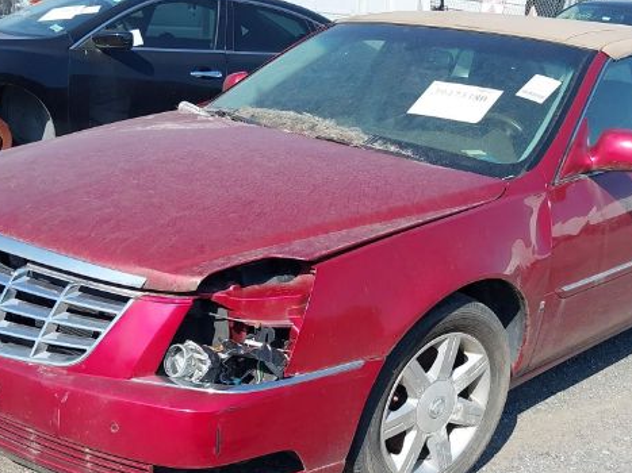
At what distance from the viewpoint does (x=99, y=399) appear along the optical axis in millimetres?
2644

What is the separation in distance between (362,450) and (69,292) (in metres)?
1.05

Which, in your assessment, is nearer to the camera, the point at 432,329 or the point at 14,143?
the point at 432,329

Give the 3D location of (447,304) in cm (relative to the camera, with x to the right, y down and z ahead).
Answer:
(44, 23, 324)

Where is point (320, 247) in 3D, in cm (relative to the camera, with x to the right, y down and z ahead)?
(1, 3, 286)

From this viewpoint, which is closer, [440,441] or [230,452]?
[230,452]

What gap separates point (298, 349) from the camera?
275 centimetres

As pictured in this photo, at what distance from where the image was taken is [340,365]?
285cm

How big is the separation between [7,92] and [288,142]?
4167 millimetres

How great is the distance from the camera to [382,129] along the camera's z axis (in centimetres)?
396

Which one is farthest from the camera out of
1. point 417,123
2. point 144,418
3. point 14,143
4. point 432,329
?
point 14,143

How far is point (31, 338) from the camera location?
2811 millimetres

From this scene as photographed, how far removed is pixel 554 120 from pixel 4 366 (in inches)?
90.0

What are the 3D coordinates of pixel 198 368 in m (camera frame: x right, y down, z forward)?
(-0.33, 0.37, 2.68)

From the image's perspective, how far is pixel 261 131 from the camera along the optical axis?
13.2 feet

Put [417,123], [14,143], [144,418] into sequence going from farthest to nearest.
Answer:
1. [14,143]
2. [417,123]
3. [144,418]

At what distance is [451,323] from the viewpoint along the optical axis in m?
3.25

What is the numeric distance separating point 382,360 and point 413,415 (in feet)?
1.32

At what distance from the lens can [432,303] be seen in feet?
10.1

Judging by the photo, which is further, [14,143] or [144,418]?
[14,143]

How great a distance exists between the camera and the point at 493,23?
447cm

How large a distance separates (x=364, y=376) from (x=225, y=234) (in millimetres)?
604

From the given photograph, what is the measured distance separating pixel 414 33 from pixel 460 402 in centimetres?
184
